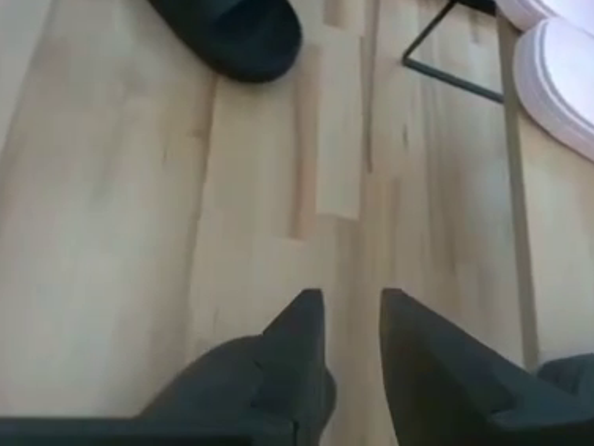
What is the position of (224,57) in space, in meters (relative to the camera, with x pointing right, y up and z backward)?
(-0.059, 0.135, -0.415)

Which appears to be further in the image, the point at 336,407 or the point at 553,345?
the point at 336,407

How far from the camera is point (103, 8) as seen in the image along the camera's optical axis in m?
0.416

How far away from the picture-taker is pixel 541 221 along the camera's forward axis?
30.6 centimetres

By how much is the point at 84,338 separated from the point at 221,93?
0.220 meters

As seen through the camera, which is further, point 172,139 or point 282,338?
point 172,139

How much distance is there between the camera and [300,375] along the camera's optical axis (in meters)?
0.067

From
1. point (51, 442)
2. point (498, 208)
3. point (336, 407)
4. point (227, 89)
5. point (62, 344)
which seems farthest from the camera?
point (498, 208)

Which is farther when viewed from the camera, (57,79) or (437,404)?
(57,79)

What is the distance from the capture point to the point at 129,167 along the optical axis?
376mm

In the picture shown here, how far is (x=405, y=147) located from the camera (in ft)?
1.580

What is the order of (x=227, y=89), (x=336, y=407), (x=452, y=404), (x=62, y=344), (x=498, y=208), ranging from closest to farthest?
(x=452, y=404) < (x=62, y=344) < (x=336, y=407) < (x=227, y=89) < (x=498, y=208)

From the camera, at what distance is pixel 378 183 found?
0.454 m

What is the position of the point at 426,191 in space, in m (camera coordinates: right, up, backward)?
(0.120, 0.029, -0.471)

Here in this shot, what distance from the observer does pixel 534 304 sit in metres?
0.279

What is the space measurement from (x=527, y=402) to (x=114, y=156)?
36.0 cm

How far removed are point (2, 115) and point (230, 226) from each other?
0.576ft

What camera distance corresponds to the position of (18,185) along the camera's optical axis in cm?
34.4

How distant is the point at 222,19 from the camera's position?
1.368ft

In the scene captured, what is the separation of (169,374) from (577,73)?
13.01 inches

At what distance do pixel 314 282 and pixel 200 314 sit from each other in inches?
3.59

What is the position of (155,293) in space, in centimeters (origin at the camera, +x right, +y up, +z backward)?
(-9.6, -4.8, -35.0)

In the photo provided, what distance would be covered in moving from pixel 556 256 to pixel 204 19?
31.0cm
